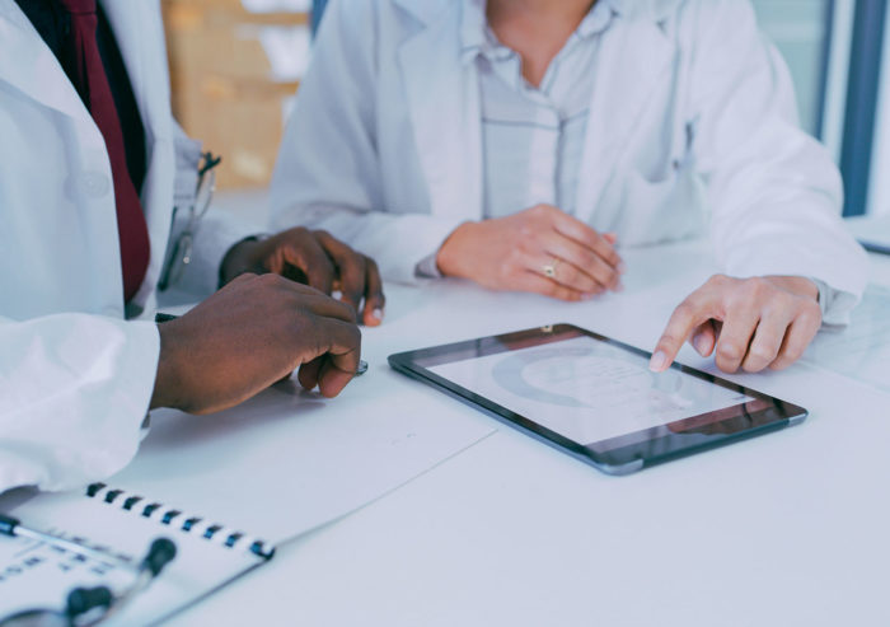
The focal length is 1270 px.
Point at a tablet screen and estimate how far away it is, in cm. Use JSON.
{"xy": [588, 389], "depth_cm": 72.5}
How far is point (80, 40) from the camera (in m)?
0.854
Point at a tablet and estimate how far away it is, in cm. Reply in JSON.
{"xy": [595, 397], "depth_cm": 71.2}
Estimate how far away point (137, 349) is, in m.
0.649
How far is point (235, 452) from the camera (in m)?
0.657
